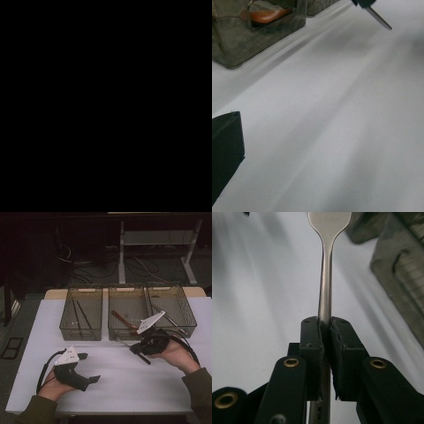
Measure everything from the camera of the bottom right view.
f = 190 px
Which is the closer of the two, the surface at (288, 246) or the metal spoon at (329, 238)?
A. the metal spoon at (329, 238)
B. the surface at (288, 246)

A

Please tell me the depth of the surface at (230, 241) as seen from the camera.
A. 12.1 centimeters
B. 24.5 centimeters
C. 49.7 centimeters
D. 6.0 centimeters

B

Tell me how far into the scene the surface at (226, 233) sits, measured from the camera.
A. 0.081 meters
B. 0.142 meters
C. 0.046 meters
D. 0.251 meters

D

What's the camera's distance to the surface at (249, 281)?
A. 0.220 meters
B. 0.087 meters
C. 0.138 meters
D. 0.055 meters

A

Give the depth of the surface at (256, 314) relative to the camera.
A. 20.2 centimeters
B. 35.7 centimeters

A

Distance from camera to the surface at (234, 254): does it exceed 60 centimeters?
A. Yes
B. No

B

